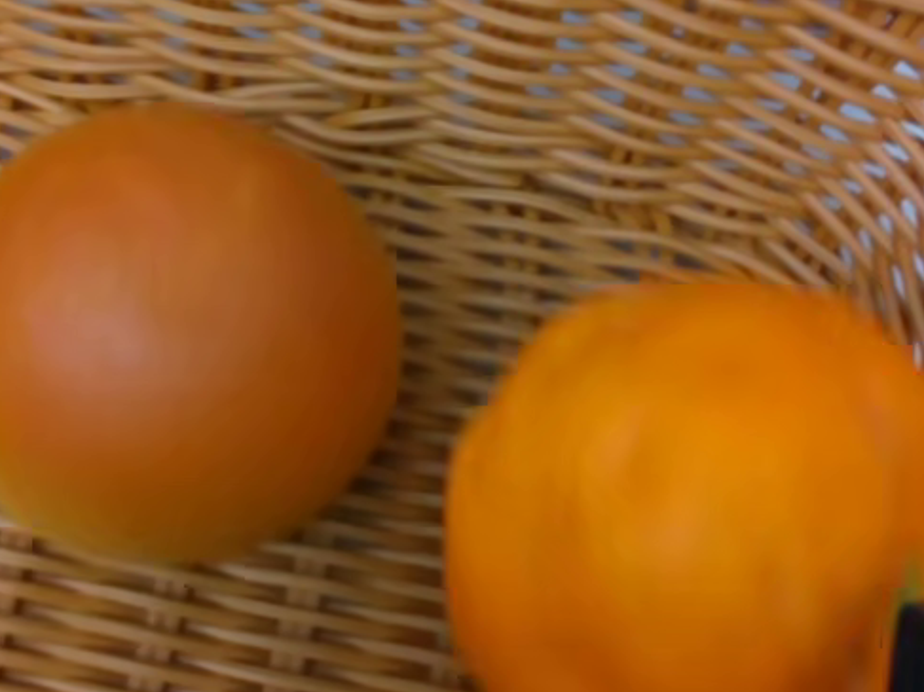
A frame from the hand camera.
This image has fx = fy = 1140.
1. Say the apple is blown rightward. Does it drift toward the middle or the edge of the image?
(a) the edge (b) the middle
(b) the middle
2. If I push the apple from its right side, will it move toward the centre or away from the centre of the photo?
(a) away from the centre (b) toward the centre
(a) away from the centre
